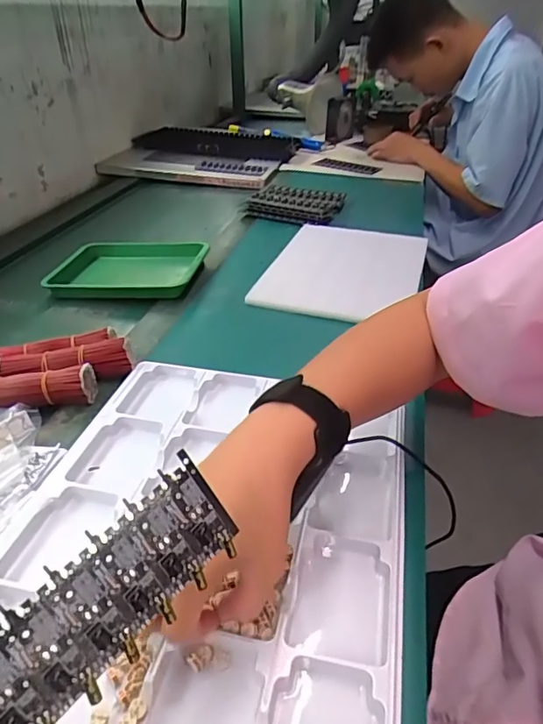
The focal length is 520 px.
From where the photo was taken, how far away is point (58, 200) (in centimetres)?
117.0

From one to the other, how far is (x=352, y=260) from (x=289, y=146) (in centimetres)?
65.7

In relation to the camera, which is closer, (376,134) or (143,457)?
(143,457)

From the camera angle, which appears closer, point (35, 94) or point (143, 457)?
point (143, 457)

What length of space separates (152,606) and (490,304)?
24.7cm

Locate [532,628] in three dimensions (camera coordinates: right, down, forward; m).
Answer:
(0.194, 0.197, 0.382)

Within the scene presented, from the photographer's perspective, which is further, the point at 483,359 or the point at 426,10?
the point at 426,10

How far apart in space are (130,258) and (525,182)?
36.74 inches

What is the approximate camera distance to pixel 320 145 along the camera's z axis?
4.677ft

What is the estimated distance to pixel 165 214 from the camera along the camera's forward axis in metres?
1.14

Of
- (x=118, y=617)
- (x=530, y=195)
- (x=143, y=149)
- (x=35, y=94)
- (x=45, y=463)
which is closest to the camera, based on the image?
(x=118, y=617)

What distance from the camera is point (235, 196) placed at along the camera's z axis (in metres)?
1.17

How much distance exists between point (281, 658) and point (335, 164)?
4.000 feet

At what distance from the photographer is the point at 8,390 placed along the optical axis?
509 millimetres

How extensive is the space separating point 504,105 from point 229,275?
2.551 ft

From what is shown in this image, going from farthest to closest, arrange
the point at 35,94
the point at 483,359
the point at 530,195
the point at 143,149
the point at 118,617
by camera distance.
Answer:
the point at 143,149 → the point at 530,195 → the point at 35,94 → the point at 483,359 → the point at 118,617

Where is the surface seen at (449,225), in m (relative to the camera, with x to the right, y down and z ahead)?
(0.462, -0.353, 1.338)

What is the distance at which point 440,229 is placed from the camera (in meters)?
1.34

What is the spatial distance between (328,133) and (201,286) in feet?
3.04

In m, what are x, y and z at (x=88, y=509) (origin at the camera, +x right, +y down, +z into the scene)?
(-0.143, 0.116, 0.404)

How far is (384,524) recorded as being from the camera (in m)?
0.39

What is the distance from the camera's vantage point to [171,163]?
1.28m

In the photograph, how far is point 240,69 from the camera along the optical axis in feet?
6.01
